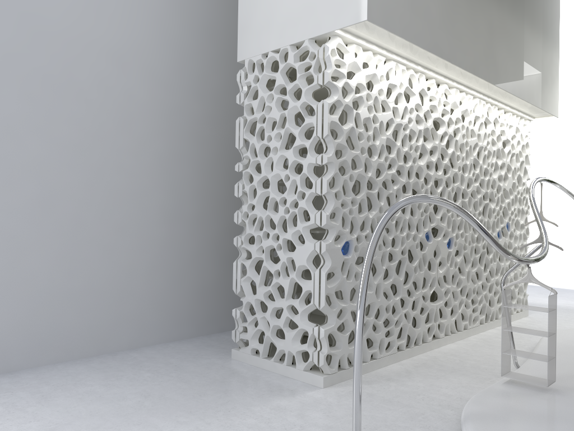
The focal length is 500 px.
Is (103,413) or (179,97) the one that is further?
(179,97)

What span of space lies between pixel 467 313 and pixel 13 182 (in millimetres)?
5391

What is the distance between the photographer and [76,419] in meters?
3.58

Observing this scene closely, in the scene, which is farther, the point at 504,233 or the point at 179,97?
the point at 504,233

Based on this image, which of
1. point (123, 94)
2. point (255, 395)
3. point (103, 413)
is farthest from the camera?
point (123, 94)

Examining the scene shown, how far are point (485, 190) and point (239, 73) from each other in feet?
12.1

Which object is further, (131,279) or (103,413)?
(131,279)

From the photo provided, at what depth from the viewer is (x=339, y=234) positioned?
14.9ft

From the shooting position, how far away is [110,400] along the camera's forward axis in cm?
396

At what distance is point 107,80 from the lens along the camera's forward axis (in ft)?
17.3

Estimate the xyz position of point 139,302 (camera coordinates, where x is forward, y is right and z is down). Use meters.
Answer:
(5.56, -1.65, 0.97)

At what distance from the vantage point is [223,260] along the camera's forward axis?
641 cm

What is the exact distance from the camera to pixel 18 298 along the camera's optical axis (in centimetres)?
467

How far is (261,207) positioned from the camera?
498cm

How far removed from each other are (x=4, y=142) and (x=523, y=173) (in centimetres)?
702

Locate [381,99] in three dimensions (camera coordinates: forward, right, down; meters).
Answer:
(4.93, 0.94, -1.15)

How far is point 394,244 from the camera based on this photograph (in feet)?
17.3

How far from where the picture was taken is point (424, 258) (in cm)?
563

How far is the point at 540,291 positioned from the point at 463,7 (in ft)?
25.1

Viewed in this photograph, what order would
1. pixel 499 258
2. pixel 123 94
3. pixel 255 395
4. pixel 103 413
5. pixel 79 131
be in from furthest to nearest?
pixel 499 258
pixel 123 94
pixel 79 131
pixel 255 395
pixel 103 413

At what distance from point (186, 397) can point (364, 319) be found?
173 cm

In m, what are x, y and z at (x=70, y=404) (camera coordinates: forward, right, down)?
(3.85, -1.68, 1.47)

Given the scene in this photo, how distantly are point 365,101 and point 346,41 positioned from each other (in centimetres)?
58
